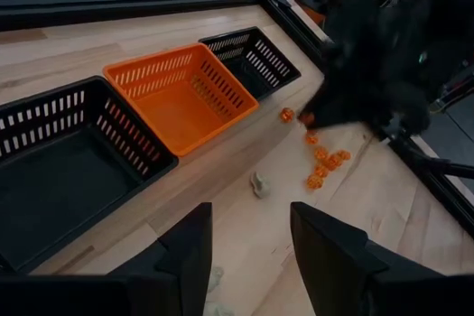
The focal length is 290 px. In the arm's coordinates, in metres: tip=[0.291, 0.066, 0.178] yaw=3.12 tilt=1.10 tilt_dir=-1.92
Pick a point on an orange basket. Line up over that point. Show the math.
Orange basket: pixel (190, 99)
Going straight down, the gripper lands at: (123, 308)
Offset right in the picture ≈ 0.030 m
Offset up in the picture ≈ 0.258 m
Picture right, in the arm's axes = (cos(yaw), sin(yaw)) = (cos(3.12), sin(3.12)) = (-1.000, 0.022)
Picture up, in the arm's axes = (-sin(yaw), cos(yaw)) = (-0.022, -1.000)
Move = offset right · picture right + offset up · picture up = 0.030 · (-1.000, 0.022) + 0.258 · (-0.022, -1.000) = (-0.036, -0.257) m
New position = tip + move = (0.291, 0.066) + (-0.036, -0.257) = (0.255, -0.191) m
Length of the move = √((-0.036)² + (-0.257)²) = 0.260 m
Lined up before moving (within 0.02 m)? 0.260 ≥ 0.02, so no
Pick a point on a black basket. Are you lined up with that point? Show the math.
Black basket: pixel (50, 157)
Going straight down, the gripper lands at: (123, 308)
Offset right in the picture ≈ -0.093 m
Offset up in the picture ≈ 0.116 m
Picture right, in the arm's axes = (cos(yaw), sin(yaw)) = (cos(3.12), sin(3.12)) = (-1.000, 0.022)
Picture up, in the arm's axes = (-sin(yaw), cos(yaw)) = (-0.022, -1.000)
Move = offset right · picture right + offset up · picture up = -0.093 · (-1.000, 0.022) + 0.116 · (-0.022, -1.000) = (0.090, -0.118) m
New position = tip + move = (0.291, 0.066) + (0.090, -0.118) = (0.381, -0.052) m
Length of the move = √(0.090² + (-0.118)²) = 0.148 m
Lined up (within 0.02 m)? 0.148 ≥ 0.02, so no
